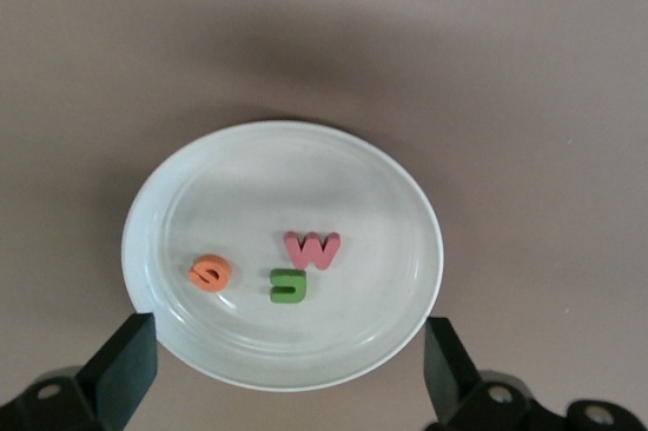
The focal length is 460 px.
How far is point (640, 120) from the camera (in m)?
0.276
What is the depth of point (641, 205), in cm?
29.6
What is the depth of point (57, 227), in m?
0.299
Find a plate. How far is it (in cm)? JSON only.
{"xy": [246, 184], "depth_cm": 28.3}
